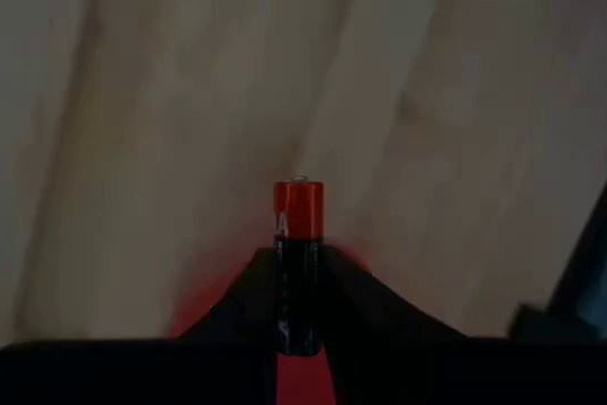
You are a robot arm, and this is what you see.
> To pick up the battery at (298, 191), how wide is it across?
About 11 mm, judging by the image.
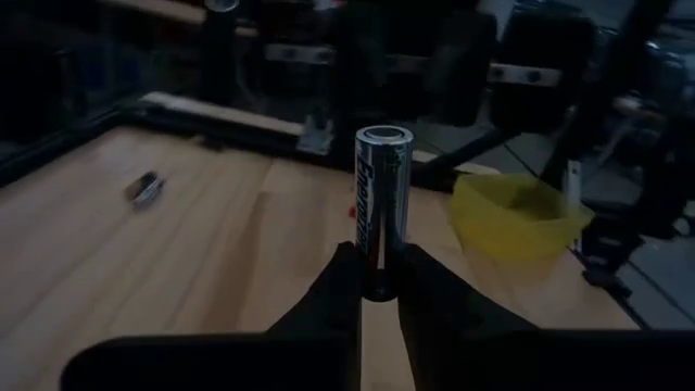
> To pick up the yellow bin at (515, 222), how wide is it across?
About 205 mm, judging by the image.
